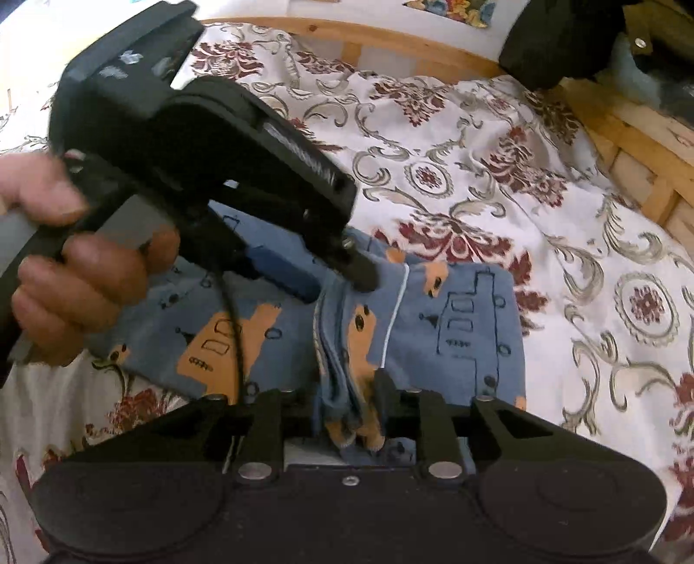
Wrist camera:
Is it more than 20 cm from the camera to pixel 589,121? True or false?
True.
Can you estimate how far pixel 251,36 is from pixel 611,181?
Approx. 79.5 cm.
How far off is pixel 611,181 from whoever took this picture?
Approx. 42.5 cm.
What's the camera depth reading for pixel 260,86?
Approx. 44.9 cm.
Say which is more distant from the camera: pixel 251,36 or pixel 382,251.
Pixel 251,36.
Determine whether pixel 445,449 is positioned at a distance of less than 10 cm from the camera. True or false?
True.
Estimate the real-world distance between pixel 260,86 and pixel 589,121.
Approx. 68.5 cm.
